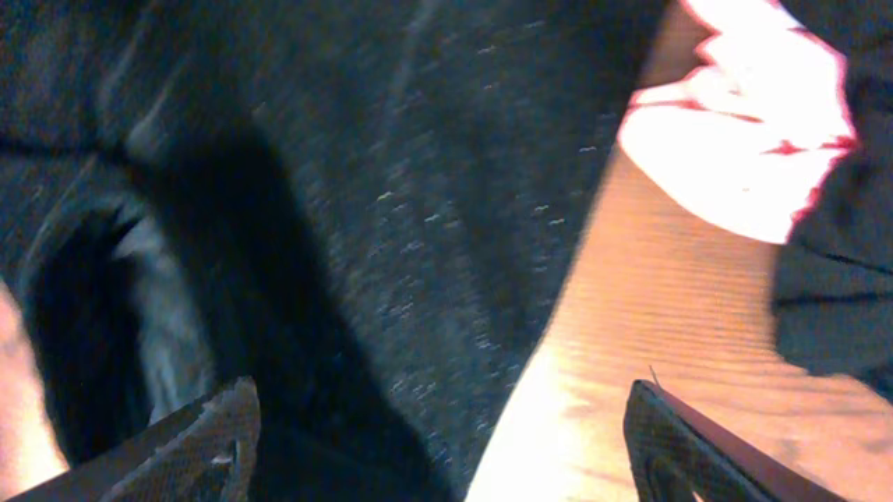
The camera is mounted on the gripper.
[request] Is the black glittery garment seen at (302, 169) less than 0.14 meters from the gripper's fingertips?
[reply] no
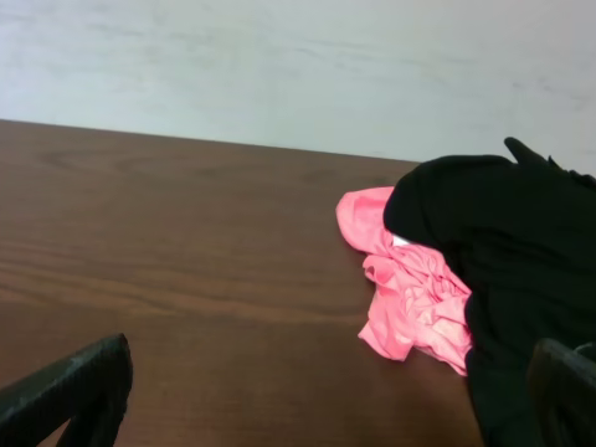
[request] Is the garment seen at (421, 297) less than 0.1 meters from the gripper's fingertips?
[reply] no
